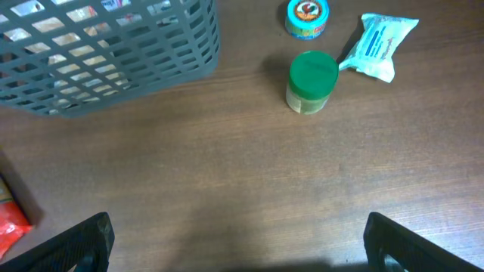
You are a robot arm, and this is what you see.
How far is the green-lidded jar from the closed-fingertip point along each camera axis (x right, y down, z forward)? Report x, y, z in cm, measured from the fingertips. (10.1, -11.8, 24.0)
